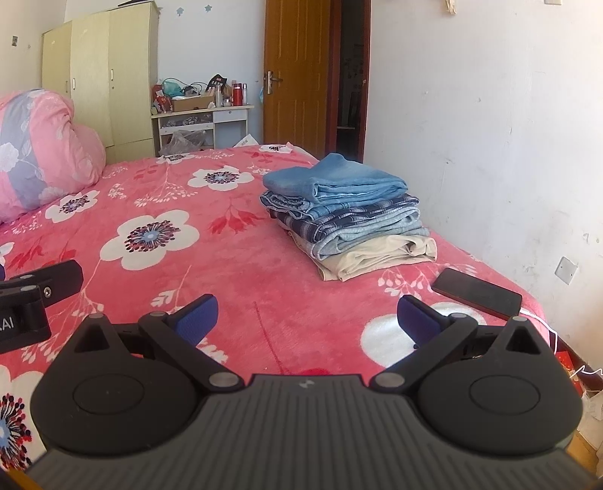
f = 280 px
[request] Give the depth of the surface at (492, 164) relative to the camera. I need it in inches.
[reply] Somewhere near 41.5 in.
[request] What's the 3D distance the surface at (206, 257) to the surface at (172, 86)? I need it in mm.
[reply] Roughly 2262 mm in a straight line.
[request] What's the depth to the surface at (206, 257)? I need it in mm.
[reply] Approximately 510 mm.
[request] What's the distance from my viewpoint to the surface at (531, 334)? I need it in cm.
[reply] Close to 6.4 cm.
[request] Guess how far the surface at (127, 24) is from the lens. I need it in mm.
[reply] The camera is 1417 mm from the surface at (127, 24).
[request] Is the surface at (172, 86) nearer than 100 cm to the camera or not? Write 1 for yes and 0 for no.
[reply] 0
